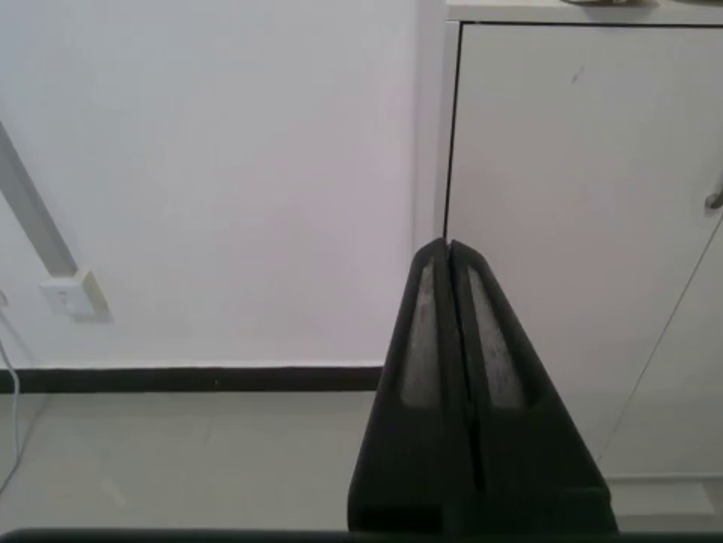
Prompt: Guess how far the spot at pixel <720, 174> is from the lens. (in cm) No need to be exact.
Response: ~41 centimetres

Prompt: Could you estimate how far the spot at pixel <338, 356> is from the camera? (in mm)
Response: ~992 millimetres

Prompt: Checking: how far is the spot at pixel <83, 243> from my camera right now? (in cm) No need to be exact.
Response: ~84 centimetres

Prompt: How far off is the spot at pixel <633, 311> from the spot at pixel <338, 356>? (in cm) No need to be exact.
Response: ~61 centimetres

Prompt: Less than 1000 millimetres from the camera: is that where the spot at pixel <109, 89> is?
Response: yes

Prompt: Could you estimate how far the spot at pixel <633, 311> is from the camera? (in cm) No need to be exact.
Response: ~52 centimetres

